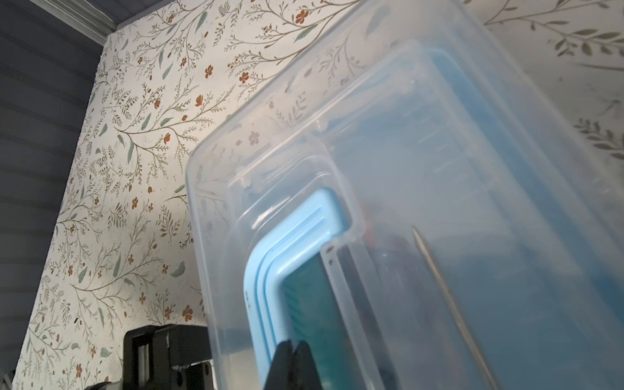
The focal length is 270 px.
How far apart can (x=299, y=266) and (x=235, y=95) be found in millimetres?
270

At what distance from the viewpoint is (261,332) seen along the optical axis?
10.0 cm

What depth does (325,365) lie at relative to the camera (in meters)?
0.135

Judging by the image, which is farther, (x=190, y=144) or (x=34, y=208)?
(x=34, y=208)

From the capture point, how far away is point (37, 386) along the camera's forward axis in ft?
1.393

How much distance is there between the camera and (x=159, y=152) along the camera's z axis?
385 mm

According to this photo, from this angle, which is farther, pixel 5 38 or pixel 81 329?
pixel 5 38

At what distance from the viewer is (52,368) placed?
1.347 feet

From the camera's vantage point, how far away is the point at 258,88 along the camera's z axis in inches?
12.25

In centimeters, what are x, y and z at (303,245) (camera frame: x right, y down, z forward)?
(-0.4, 1.8, 10.3)

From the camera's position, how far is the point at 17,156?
50.2 centimetres

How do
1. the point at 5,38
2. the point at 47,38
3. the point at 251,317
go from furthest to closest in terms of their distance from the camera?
the point at 47,38
the point at 5,38
the point at 251,317

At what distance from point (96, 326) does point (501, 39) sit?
0.562 m

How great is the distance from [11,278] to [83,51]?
0.482m

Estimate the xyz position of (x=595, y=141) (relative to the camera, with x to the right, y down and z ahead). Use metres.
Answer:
(0.161, -0.028, 0.166)

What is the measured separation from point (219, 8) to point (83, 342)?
50.7 cm

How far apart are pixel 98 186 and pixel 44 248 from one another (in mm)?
246

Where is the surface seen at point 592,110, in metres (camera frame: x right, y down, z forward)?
(0.162, -0.045, 0.170)

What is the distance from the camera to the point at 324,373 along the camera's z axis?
13.2 cm

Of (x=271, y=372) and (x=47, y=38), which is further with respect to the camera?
(x=47, y=38)

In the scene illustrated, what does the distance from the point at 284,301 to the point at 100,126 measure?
1.931 ft

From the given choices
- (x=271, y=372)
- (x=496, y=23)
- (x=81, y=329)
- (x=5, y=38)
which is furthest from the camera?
(x=5, y=38)

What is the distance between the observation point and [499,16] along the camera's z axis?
0.674 feet
